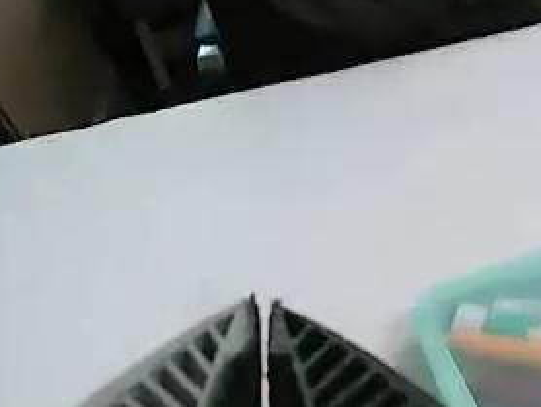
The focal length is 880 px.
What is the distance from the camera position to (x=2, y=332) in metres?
0.47

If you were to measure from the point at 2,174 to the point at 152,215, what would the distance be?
13.2cm

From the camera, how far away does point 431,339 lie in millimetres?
395

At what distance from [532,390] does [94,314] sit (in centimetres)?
22.4

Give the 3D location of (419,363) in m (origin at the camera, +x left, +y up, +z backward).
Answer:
(-0.066, -0.070, -0.390)

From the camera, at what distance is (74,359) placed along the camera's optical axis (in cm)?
44.3

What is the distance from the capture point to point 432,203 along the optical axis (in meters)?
0.47

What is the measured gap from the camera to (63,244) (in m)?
0.52

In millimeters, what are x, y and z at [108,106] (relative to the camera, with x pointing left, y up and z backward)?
(297, 178, -1613)

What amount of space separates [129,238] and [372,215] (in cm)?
14.1

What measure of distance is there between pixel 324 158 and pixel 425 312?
5.72 inches

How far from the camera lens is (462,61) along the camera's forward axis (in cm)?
57.8

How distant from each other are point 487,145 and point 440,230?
7.8 centimetres

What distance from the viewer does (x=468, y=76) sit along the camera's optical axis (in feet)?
1.84

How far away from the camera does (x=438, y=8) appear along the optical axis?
0.90 m

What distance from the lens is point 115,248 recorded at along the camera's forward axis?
505mm

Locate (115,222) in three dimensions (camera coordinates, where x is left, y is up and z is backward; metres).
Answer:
(0.091, -0.011, -0.523)
